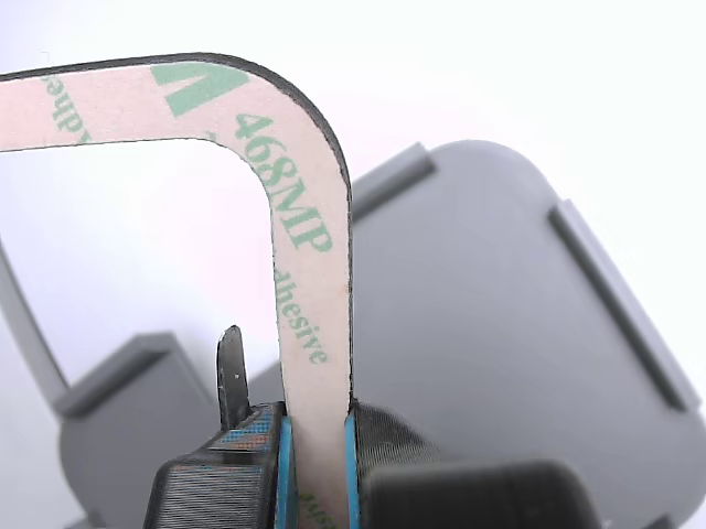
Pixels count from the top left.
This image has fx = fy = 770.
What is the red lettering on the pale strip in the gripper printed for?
The lettering on the strip is green, not red.
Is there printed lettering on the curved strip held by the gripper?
Yes, there is.
Is pixel (169,430) set back farther from the camera than pixel (648,493)? Reply YES or NO.
YES
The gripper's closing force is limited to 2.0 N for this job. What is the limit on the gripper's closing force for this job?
The closing force is limited to 2.0 N.
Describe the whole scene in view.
A gripper with dark fingers and blue pads holds a pale, dark-edged strip that bends to the left near the top. Behind it, blurry gray objects with rounded corners and raised edges rest on a bright white surface.
What's the depth to the gray box seen at (475,310)? Measure in inches.
11.0
State how much farther from the camera pixel (574,161) is than pixel (548,443). Measure in inches.
1.9
What depth would a depth sensor at the camera report for pixel (365,203)? Measure in inches.
11.0
